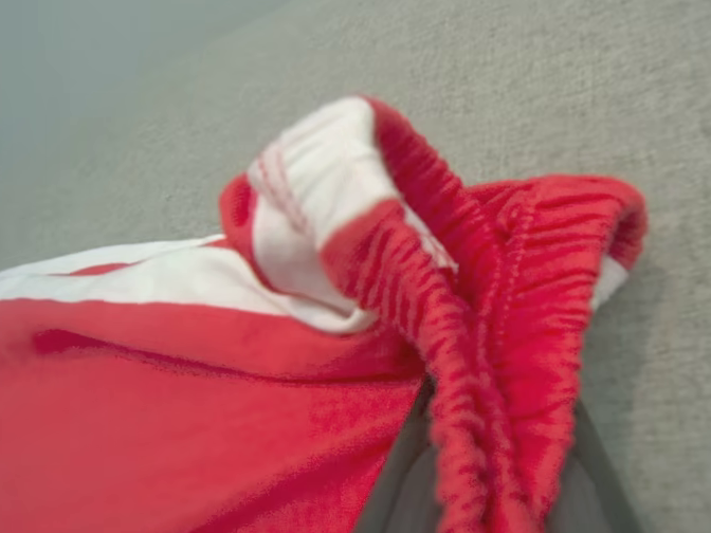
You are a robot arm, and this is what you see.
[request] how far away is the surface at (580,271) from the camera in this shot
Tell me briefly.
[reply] 8 centimeters, roughly.
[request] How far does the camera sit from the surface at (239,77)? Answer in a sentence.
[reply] It's about 27 centimeters away.
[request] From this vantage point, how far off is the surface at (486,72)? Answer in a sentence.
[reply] The camera is 16 centimeters from the surface at (486,72).
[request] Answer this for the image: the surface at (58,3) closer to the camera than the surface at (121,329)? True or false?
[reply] false
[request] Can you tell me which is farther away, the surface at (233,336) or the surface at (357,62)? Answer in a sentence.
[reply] The surface at (357,62) is deeper.
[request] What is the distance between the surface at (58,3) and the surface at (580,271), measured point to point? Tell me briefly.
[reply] Roughly 83 centimeters in a straight line.
